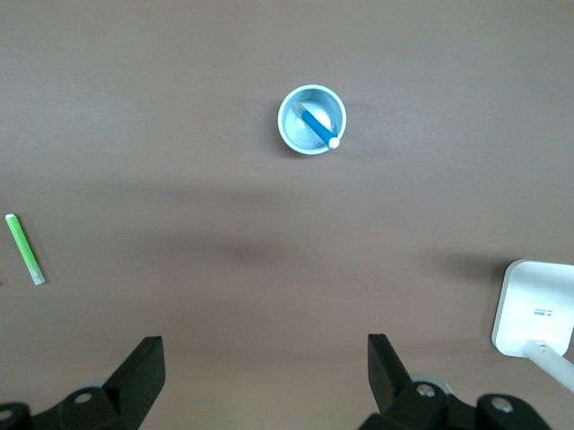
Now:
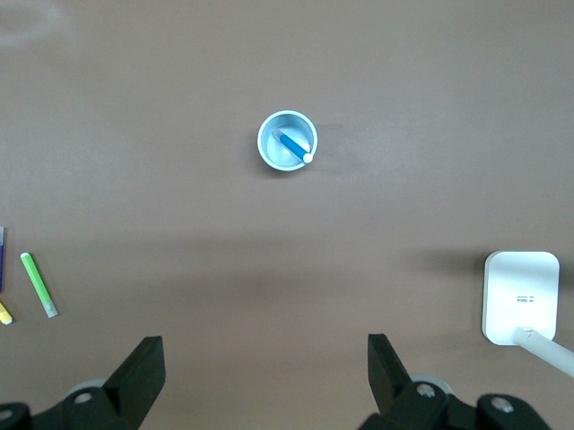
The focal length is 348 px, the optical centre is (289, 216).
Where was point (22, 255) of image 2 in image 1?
[8, 217]
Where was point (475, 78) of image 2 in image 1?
[529, 66]
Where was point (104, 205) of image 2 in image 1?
[99, 170]
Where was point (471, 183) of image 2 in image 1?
[504, 184]
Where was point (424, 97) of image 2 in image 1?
[468, 82]
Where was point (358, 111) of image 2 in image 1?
[391, 91]
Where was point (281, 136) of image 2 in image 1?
[303, 112]
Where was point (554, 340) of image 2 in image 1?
[565, 357]
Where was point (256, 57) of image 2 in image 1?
[283, 17]
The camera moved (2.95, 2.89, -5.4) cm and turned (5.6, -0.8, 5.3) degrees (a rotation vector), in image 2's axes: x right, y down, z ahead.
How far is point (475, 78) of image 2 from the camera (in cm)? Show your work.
Match in image 1: (529, 66)
Lens distortion: small
Corrected for the turn = (529, 66) rotated by (-5.6, 0.8, -5.3) degrees = (514, 83)
Shift in x = 514 - 475 = 39 px
Pixels from centre = 514 - 289 = 225 px
Depth = (focal length × move right - pixels from centre × move ahead) / shift = (348 × 2.95 - 225 × (-5.4)) / 39 = (1026.6 - (-1215)) / 39 = 2241.6 / 39 = 57.5 cm
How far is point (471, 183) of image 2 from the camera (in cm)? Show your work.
Match in image 1: (504, 184)
Lens distortion: small
Corrected for the turn = (504, 184) rotated by (-5.6, 0.8, -5.3) degrees = (507, 198)
Shift in x = 507 - 471 = 36 px
Pixels from centre = 507 - 289 = 218 px
Depth = (focal length × move right - pixels from centre × move ahead) / shift = (348 × 2.95 - 218 × (-5.4)) / 36 = (1026.6 - (-1177.2)) / 36 = 2203.8 / 36 = 61.2 cm
